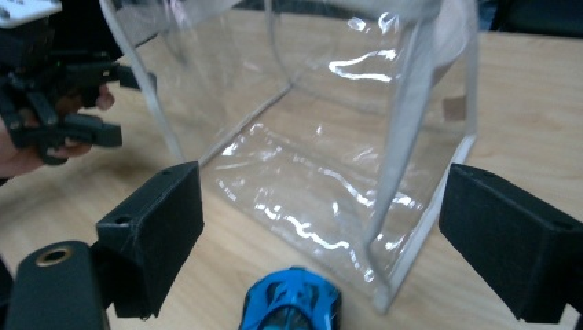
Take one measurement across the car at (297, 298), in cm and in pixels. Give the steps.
Physical size: about 6.6 cm
Endpoints: (246, 298), (340, 298)
Size in the image = 340 - 246 = 94 px
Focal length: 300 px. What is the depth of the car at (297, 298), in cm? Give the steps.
Depth = focal length * physical size / size in the image = 300 * 6.6 / 94 = 21.1 cm
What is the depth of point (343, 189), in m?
0.29
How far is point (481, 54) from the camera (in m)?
0.41
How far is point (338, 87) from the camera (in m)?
0.41
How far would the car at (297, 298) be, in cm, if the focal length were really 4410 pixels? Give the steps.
Depth = focal length * physical size / size in the image = 4410 * 6.6 / 94 = 309.6 cm
